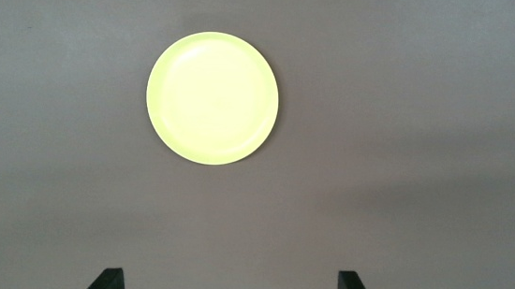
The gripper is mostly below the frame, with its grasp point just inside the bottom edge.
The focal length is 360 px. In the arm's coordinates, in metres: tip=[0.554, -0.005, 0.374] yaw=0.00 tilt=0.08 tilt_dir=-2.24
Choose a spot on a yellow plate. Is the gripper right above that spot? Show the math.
Yellow plate: pixel (212, 90)
Spot straight below the gripper: (261, 144)
Offset right in the picture ≈ -0.070 m
Offset up in the picture ≈ 0.078 m
Picture right, in the arm's axes = (cos(yaw), sin(yaw)) = (cos(0.00), sin(0.00)) = (1.000, 0.000)
Picture up, in the arm's axes = (-sin(yaw), cos(yaw)) = (0.000, 1.000)
Move = offset right × picture right + offset up × picture up = -0.070 × (1.000, 0.000) + 0.078 × (0.000, 1.000) = (-0.070, 0.078) m
Goal = tip + move = (0.554, -0.005) + (-0.070, 0.078) = (0.484, 0.073) m
Length of the move = √((-0.070)² + 0.078²) = 0.105 m
Lined up (within 0.02 m)? 0.105 ≥ 0.02, so no
